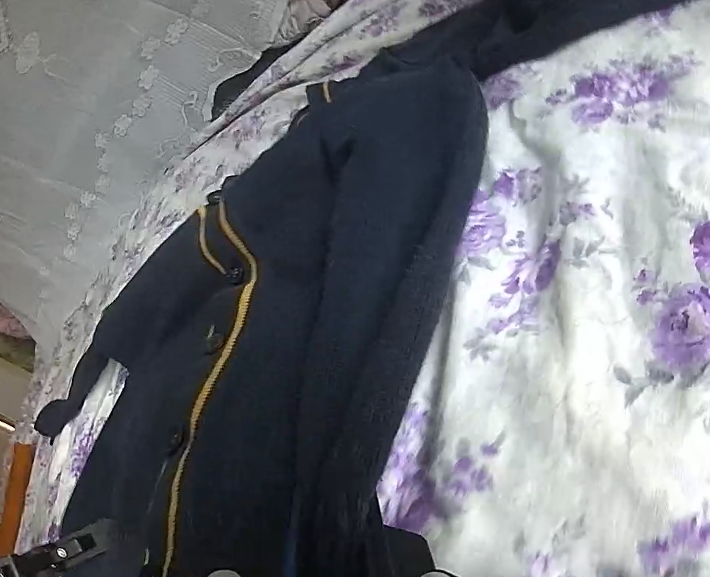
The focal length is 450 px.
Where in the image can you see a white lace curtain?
[48,51]

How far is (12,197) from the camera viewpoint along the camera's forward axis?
2.811ft

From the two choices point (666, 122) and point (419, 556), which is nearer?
point (419, 556)

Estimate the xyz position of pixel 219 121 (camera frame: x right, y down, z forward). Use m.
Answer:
(-0.187, -0.248, 0.606)

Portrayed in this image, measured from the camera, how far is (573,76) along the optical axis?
150mm

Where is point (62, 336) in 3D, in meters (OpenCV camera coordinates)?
(-0.670, 0.081, 0.884)

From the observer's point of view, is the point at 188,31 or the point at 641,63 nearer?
the point at 641,63

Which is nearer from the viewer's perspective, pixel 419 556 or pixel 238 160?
pixel 419 556

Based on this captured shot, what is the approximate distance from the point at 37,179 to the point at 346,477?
3.515ft

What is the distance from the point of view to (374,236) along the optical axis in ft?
0.525

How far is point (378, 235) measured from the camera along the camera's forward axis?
0.160 metres

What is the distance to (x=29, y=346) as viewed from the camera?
5.136ft

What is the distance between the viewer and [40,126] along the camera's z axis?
0.755m

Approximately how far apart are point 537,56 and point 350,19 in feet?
0.977

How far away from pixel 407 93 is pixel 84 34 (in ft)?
2.562

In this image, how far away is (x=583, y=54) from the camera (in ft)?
0.496

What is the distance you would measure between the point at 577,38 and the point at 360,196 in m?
0.124

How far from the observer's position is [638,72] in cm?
12.3
